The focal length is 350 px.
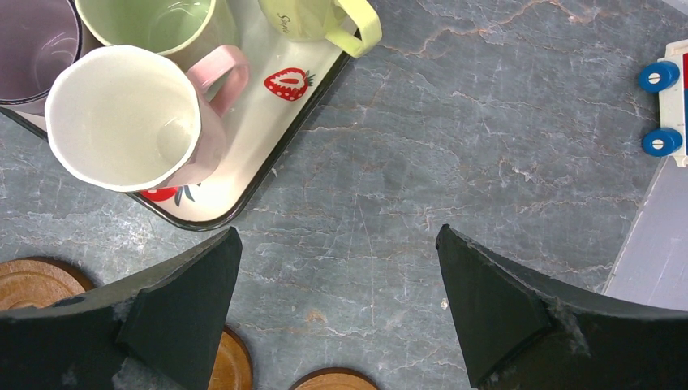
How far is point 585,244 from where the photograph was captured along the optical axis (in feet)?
1.16

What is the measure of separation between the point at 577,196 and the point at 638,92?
4.94 inches

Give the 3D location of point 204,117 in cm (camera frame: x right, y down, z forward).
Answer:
(-8.4, -4.8, 21.3)

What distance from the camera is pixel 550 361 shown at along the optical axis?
0.228 ft

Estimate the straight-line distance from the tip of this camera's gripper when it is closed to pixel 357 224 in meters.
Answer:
0.18

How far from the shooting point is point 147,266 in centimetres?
31.0

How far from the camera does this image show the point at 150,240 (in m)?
0.31

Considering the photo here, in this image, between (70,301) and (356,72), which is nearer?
(70,301)

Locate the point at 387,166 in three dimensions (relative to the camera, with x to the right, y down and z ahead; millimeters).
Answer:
(42, -27, 330)

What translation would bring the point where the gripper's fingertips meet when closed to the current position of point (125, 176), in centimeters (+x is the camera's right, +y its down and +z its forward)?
(-13.5, -2.9, 6.9)

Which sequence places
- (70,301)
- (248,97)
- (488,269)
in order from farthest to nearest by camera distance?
(248,97), (488,269), (70,301)

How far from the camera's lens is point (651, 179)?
359mm

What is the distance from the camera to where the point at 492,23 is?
339 mm

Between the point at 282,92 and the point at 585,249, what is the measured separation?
336mm

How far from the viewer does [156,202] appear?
0.970 feet

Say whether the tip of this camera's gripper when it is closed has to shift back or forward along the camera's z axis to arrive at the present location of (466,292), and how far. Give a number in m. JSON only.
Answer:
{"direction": "back", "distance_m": 0.034}

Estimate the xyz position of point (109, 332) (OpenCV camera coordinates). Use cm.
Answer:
(-4.4, 2.6, 6.6)

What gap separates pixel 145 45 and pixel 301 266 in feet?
0.76

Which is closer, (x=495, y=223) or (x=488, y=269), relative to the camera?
(x=488, y=269)

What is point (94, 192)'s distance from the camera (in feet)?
1.00

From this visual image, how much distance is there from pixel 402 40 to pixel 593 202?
0.827ft

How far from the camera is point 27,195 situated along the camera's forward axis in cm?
29.9

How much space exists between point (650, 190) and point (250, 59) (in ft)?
1.38

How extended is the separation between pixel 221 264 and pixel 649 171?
0.43 metres

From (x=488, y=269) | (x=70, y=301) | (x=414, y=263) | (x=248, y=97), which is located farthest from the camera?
(x=414, y=263)

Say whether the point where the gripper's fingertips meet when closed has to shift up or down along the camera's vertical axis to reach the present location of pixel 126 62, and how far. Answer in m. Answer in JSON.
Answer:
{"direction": "up", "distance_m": 0.094}

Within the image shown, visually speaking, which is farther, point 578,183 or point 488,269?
point 578,183
